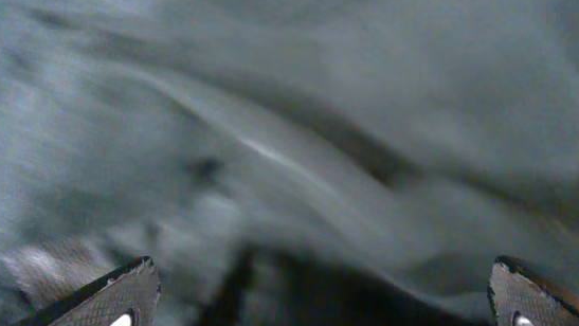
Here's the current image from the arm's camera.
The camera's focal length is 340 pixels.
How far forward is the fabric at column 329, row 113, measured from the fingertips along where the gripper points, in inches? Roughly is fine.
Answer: 3 in
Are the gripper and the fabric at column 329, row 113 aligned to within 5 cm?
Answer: yes
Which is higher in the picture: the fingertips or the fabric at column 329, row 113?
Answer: the fabric at column 329, row 113
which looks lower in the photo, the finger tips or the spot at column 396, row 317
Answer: the spot at column 396, row 317
